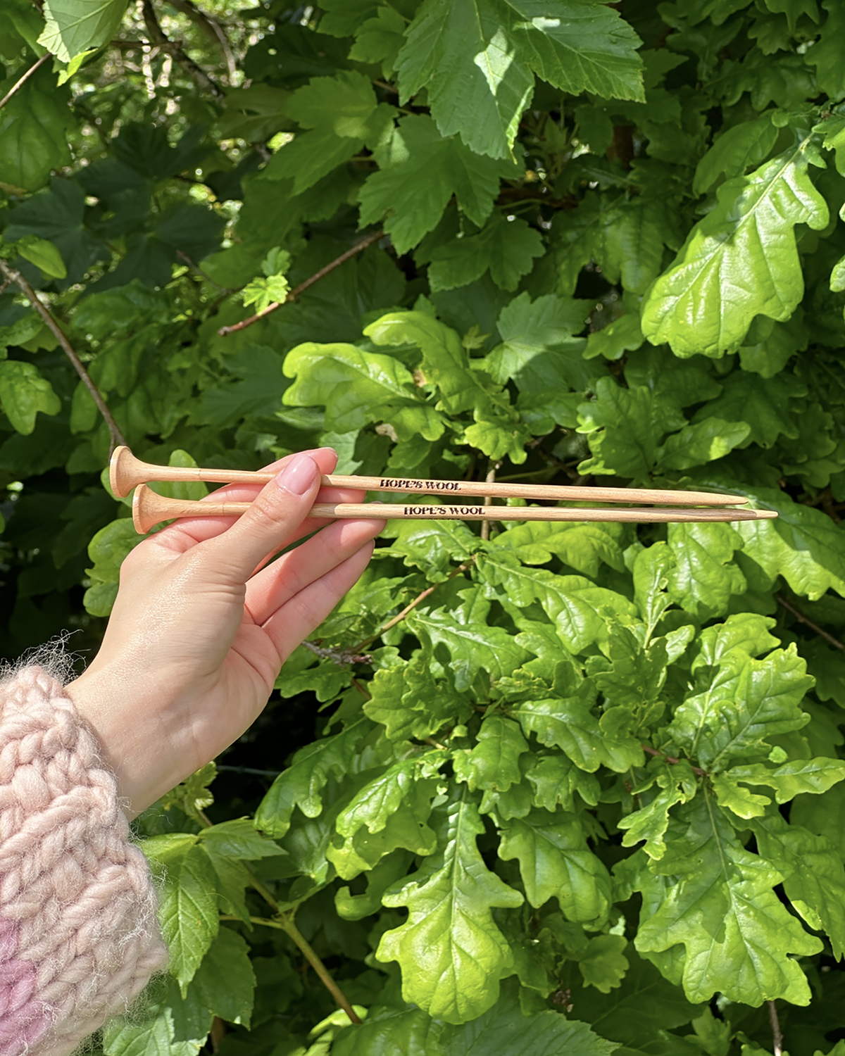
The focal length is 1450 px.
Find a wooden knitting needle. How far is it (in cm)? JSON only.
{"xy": [169, 510], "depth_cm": 55.7}
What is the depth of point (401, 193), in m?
0.630
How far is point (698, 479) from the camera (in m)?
0.610
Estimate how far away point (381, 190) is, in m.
0.636
